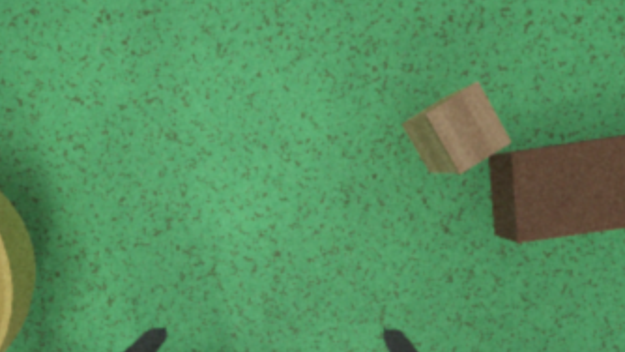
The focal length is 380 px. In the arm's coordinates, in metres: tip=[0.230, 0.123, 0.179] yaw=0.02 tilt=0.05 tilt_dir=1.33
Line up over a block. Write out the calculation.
Block: at (457, 132)
Spot straight below the gripper: (283, 271)
Gap right in the picture ≈ 0.077 m
Gap up in the picture ≈ 0.073 m
Picture right, in the arm's axes = (cos(yaw), sin(yaw)) = (cos(0.02), sin(0.02)) = (1.000, 0.020)
Picture up, in the arm's axes = (-sin(yaw), cos(yaw)) = (-0.020, 1.000)
Move = gap right × picture right + gap up × picture up = 0.077 × (1.000, 0.020) + 0.073 × (-0.020, 1.000) = (0.076, 0.075) m
New position = tip + move = (0.230, 0.123) + (0.076, 0.075) = (0.306, 0.198) m
Distance to move = √(0.076² + 0.075²) = 0.107 m
Lined up to begin with (within 0.02 m)? 0.107 ≥ 0.02, so no
